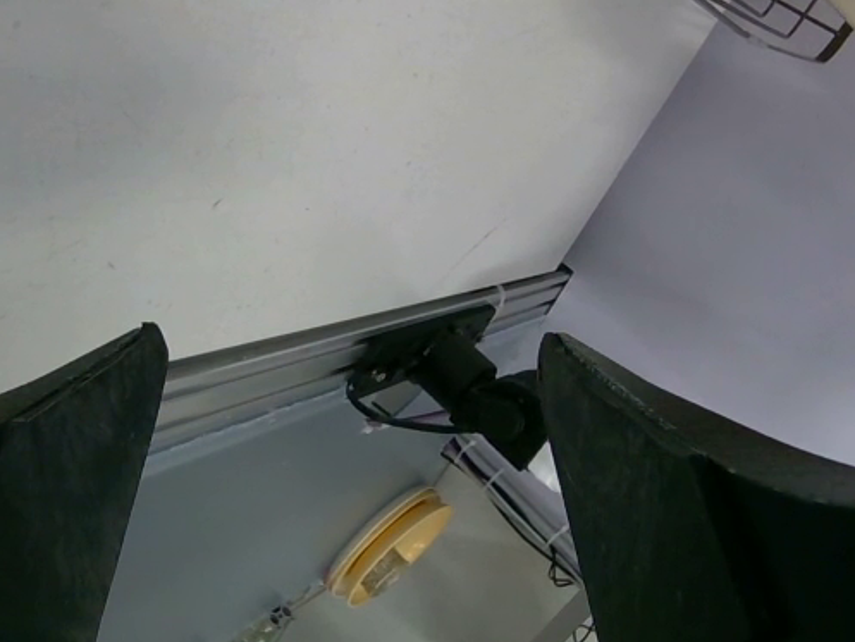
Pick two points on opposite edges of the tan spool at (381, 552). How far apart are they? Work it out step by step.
True span ≈ 19.4 cm
Edges: (338, 596), (438, 496)
Span in the image = sqrt((438 - 338)^2 + (596 - 496)^2) = 141 px
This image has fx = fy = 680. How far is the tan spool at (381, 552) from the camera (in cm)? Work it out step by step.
Depth = focal length * true span / span in the image = 680 * 19.4 / 141 = 93.6 cm
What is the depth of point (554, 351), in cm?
13.7
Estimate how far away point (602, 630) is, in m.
0.108
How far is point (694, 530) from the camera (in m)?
0.076
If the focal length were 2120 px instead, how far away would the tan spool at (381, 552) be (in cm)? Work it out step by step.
Depth = focal length * true span / span in the image = 2120 * 19.4 / 141 = 291.7 cm
